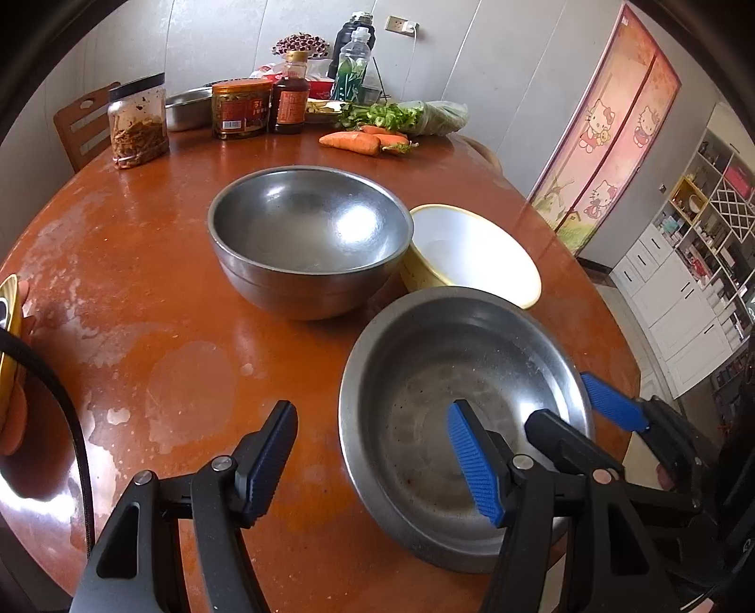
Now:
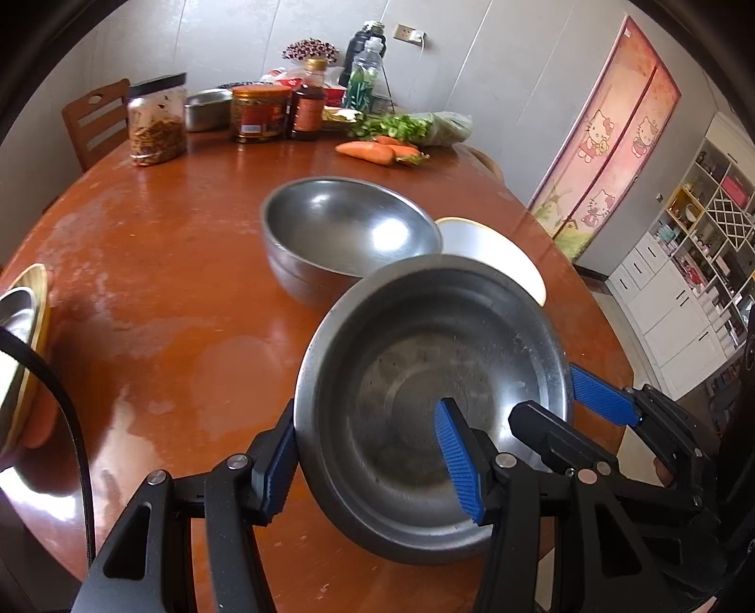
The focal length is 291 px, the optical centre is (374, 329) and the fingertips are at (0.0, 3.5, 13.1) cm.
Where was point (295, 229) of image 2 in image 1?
[251, 224]
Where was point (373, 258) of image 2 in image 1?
[342, 252]
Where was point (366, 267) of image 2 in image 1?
[334, 261]
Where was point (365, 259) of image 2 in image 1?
[333, 253]
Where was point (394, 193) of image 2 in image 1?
[363, 179]
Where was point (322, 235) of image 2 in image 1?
[282, 228]
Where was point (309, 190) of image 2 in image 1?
[267, 181]
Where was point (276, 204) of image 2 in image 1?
[230, 199]
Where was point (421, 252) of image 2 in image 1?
[392, 241]
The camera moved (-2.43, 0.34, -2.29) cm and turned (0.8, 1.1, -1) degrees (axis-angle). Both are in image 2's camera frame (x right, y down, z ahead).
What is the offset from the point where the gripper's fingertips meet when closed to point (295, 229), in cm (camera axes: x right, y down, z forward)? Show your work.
Match in image 1: (251, 224)
Lens distortion: too large to triangulate
Depth ≈ 18.5 cm
Right of the camera ≈ -5.5 cm
Down from the camera ≈ -6.8 cm
From the fingertips = (right, down, depth) - fingertips = (-5.5, -6.8, 18.5) - (0.0, 3.5, 13.1) = (-5.5, -10.3, 5.4) cm
Between the fingers? no
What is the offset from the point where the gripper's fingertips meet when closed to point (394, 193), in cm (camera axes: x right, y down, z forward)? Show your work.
Match in image 1: (363, 179)
Lens distortion: small
With the camera's turn undone = (363, 179) rotated by (-0.8, -1.1, 1) degrees = (360, 184)
Parallax in x = 360 - 394 = -34 px
Pixels from centre = 360 - 374 = -14 px
Depth = (focal length · move right - pixels from centre · move ahead) / parallax = (291 · (-2.43) - (-14) · (-2.29)) / (-34) = (-707.13 - 32.06) / (-34) = -739.19 / (-34) = 21.7 cm
Right of the camera ≈ 1.6 cm
Down from the camera ≈ -11.0 cm
From the fingertips = (right, down, depth) - fingertips = (1.6, -11.0, 21.7) - (0.0, 3.5, 13.1) = (1.6, -14.5, 8.6) cm
Between the fingers? no
